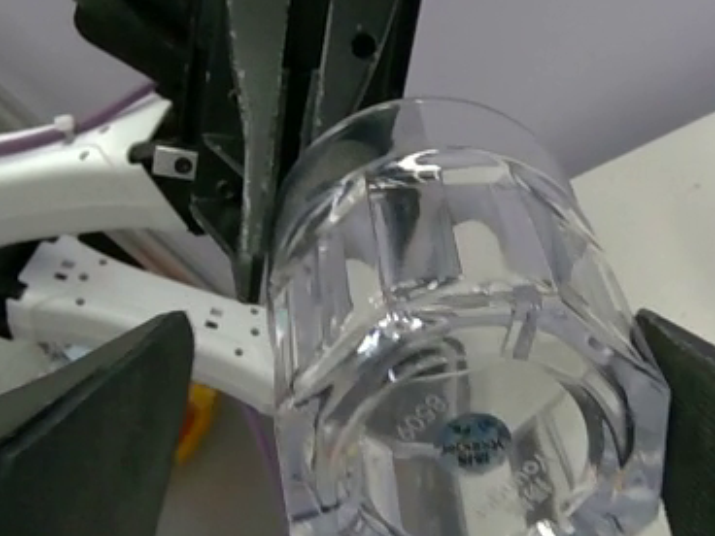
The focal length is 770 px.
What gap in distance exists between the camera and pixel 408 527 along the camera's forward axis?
0.12 meters

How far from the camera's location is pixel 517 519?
121mm

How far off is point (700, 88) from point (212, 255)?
0.56 meters

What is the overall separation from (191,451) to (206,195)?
2.036 feet

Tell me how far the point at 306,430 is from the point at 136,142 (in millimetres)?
309

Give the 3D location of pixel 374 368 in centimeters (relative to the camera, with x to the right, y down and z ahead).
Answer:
(0.3, 1.4, 11.4)

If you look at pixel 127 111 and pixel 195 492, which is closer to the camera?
pixel 127 111

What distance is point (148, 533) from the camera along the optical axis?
13.1 centimetres

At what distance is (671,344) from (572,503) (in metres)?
0.03

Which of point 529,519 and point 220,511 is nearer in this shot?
point 529,519

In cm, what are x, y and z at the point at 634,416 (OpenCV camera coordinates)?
(4.2, 2.3, 11.6)

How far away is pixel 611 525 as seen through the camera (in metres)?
0.12

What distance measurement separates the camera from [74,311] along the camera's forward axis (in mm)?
511

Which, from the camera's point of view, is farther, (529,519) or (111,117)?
(111,117)

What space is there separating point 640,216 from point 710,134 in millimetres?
102

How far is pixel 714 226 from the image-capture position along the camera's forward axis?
586 mm

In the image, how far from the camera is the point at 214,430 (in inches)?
32.06

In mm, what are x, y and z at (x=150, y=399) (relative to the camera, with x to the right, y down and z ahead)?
(-34, 21, 131)

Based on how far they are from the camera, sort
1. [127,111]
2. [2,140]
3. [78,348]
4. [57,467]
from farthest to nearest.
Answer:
[78,348] → [2,140] → [127,111] → [57,467]

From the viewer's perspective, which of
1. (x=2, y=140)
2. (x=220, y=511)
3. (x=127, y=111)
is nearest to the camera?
(x=127, y=111)

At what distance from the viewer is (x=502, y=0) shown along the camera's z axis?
2.126 ft

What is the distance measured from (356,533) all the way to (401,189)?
0.207 ft

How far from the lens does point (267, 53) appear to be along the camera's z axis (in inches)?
8.27
